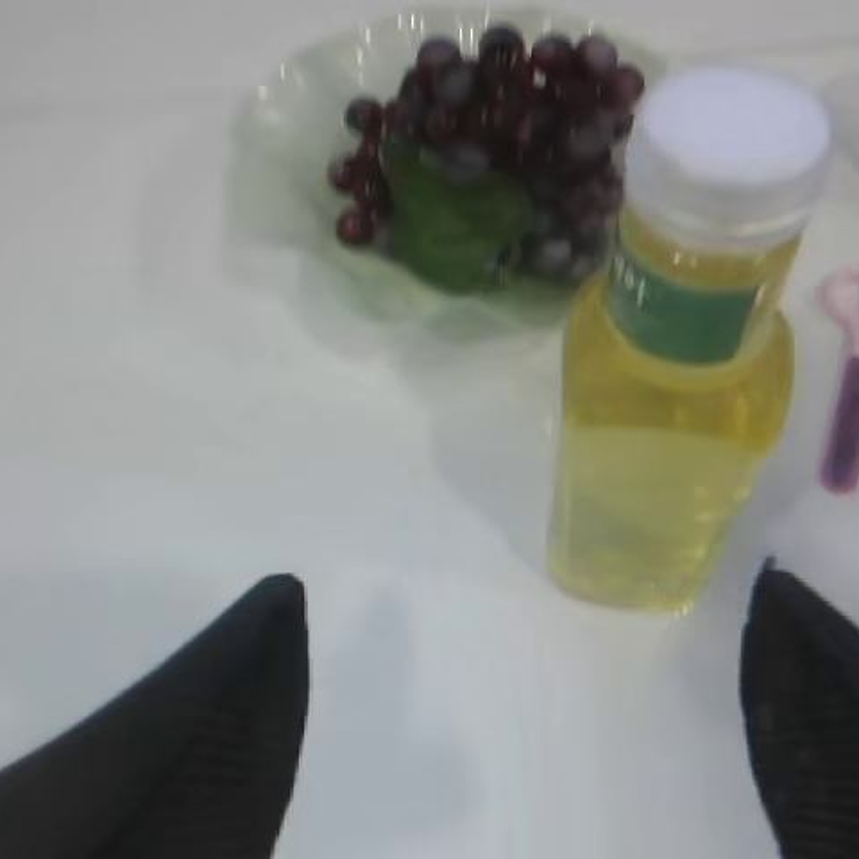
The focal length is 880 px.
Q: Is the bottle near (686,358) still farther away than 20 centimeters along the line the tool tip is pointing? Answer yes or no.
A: no
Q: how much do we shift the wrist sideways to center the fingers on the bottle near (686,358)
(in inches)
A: Something like 1.6 inches to the right.
